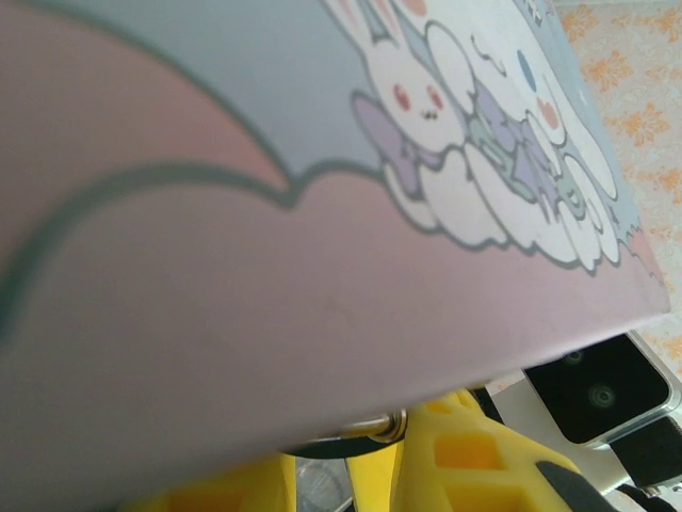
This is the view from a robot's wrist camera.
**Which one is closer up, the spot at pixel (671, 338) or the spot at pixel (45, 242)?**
The spot at pixel (45, 242).

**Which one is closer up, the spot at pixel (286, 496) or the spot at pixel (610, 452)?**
The spot at pixel (286, 496).

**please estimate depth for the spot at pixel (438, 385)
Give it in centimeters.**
~6.0 cm.

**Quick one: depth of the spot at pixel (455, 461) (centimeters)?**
~6.4 cm.

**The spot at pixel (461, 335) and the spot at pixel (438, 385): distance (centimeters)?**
~1.0 cm.

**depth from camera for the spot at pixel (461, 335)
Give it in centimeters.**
~6.6 cm.

